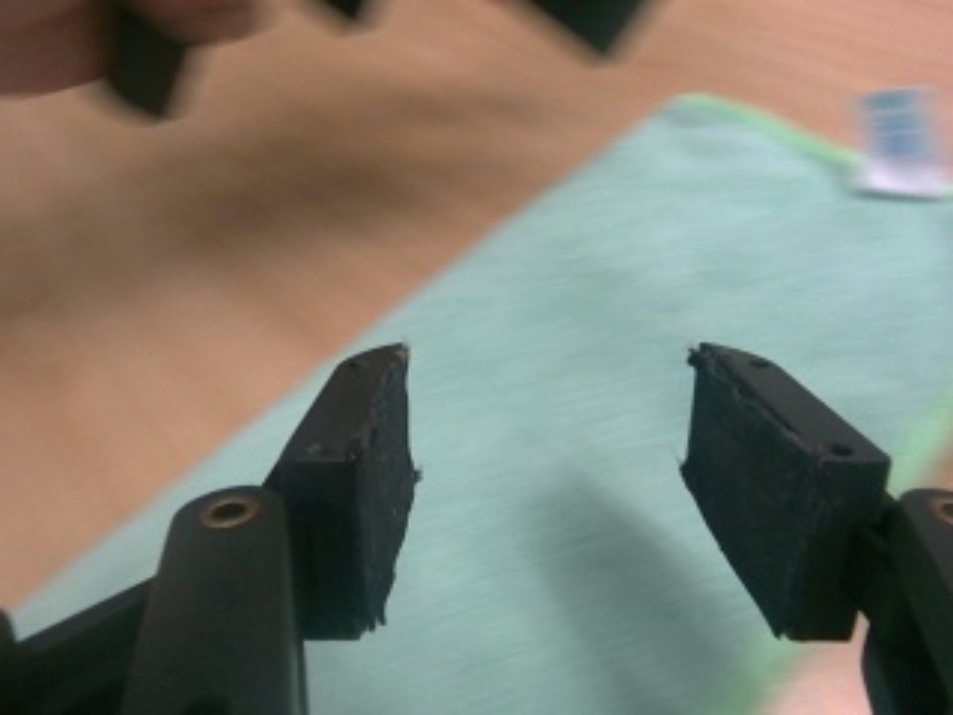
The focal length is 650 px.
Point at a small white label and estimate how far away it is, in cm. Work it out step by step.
Location: (906, 171)
Edge pixels: (868, 143), (939, 143)
Apparent size = 939 - 868 = 71 px
Actual size ≈ 2.2 cm
Distance from the camera = focal length × actual size / apparent size = 650 × 2.2 / 71 = 20.1 cm
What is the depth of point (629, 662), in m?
0.13
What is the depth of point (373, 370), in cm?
9.1
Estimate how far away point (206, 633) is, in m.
0.05
